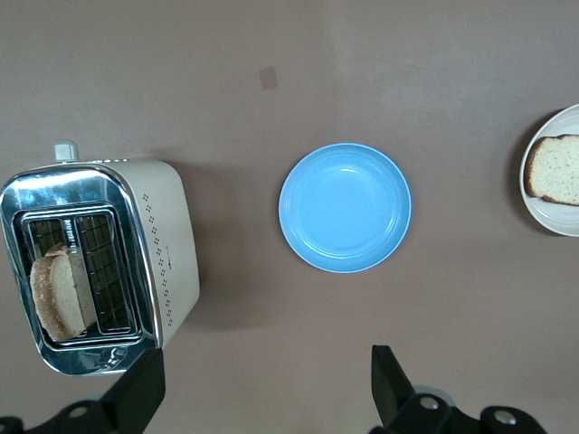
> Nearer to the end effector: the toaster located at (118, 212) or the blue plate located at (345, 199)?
The toaster is the nearer one.
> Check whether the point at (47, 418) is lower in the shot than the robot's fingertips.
Yes.
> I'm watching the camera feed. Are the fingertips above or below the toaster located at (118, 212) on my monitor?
The fingertips appear below the toaster located at (118, 212) in the photo.
